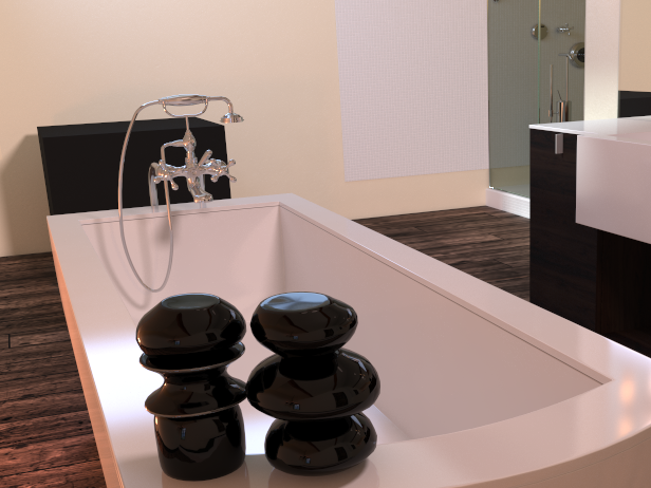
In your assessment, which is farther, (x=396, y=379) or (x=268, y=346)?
(x=396, y=379)

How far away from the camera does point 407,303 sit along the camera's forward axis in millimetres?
2056

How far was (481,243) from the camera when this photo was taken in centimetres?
535

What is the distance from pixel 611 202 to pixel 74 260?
1472 millimetres

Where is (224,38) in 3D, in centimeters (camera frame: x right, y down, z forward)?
(-61, -125, 580)

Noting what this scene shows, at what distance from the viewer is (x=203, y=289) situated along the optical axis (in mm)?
2978

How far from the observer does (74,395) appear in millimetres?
3263

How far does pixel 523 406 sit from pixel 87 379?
0.77 metres

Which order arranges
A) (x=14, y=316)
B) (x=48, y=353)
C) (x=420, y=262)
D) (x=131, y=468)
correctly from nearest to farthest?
(x=131, y=468) → (x=420, y=262) → (x=48, y=353) → (x=14, y=316)

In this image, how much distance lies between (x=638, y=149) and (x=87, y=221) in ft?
5.32

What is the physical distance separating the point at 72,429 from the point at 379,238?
4.10ft

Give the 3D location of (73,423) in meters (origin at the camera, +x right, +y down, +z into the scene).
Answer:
(-0.80, 0.57, 3.02)

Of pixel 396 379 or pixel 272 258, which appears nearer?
pixel 396 379

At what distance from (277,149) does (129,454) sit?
4942 mm

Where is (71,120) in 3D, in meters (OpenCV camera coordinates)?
(-1.49, -0.72, 5.61)

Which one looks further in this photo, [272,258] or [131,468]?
[272,258]

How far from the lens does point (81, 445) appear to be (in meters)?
2.84

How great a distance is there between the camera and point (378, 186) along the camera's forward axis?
20.7 feet

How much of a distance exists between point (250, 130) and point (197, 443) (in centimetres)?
499

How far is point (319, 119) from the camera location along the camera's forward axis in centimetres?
608

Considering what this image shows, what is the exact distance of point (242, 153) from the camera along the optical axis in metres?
5.97

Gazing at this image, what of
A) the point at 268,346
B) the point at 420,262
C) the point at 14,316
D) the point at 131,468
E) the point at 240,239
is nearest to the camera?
the point at 268,346

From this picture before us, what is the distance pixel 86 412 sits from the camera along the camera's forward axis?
310 cm
